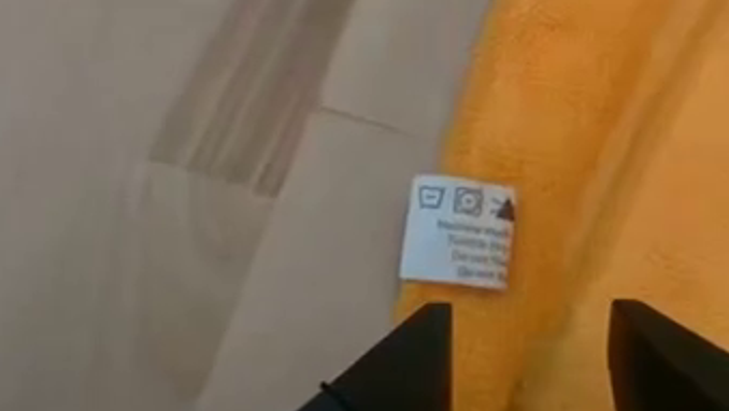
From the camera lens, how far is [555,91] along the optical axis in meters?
0.146

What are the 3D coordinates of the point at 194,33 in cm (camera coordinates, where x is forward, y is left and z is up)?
(15.4, 3.5, 3.6)

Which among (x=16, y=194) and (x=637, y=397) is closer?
(x=637, y=397)

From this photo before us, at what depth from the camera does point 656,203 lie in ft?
0.454

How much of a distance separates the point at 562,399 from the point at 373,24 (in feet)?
0.290

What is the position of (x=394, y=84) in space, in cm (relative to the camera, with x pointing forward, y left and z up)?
(15.0, -0.7, 2.6)

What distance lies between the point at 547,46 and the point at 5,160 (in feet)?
0.366

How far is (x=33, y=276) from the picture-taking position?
13.4cm

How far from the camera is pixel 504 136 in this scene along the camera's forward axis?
5.60 inches

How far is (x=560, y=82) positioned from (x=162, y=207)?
0.279ft

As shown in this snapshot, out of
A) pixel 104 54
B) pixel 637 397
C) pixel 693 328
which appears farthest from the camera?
pixel 104 54

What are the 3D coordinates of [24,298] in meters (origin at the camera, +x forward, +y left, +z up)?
(0.133, 0.060, -0.016)

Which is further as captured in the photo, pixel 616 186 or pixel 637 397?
pixel 616 186

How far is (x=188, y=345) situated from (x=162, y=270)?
0.015m

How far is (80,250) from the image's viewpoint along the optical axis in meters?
0.136

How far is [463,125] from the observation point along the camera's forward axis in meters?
0.145

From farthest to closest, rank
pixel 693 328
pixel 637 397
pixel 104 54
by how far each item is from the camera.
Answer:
pixel 104 54 > pixel 693 328 > pixel 637 397

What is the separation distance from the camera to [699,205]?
0.454 feet

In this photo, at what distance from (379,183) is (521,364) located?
0.045 meters

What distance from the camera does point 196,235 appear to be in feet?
0.449

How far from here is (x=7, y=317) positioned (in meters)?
0.131

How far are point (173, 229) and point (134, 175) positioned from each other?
0.54 inches
